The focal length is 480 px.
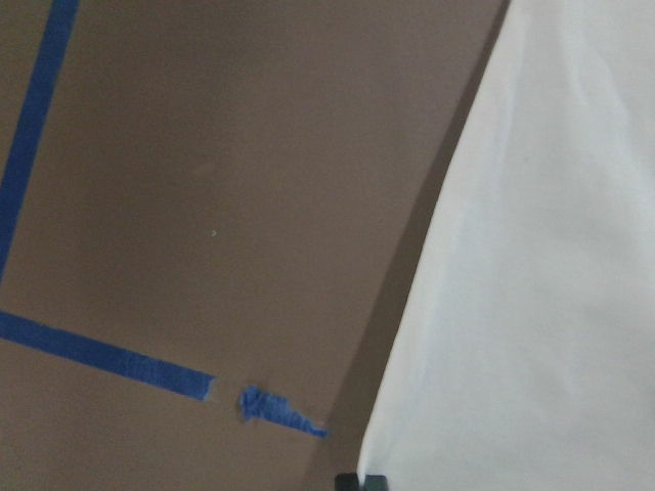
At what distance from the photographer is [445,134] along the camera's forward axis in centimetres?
17.3

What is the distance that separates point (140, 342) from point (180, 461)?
1.87 inches

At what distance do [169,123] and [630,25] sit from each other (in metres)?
0.171

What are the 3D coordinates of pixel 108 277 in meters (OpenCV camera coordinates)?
(-0.083, 0.011, 0.180)

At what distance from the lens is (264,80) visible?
6.93 inches

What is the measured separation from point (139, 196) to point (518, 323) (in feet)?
0.484

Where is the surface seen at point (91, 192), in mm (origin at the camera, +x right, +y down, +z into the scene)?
(-89, -21, 180)

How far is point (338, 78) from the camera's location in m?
0.175

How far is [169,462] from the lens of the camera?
0.179 meters

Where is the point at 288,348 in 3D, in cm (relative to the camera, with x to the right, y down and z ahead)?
(-1.5, 3.7, 17.7)

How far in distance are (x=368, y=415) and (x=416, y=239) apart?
0.067 m

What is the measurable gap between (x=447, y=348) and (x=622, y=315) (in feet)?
0.209

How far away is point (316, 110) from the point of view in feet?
0.575

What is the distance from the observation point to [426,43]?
17.3 cm

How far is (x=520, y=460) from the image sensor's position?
173mm

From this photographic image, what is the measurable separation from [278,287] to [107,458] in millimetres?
92

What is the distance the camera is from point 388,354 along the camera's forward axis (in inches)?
6.87

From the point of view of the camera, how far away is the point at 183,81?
17.7 centimetres
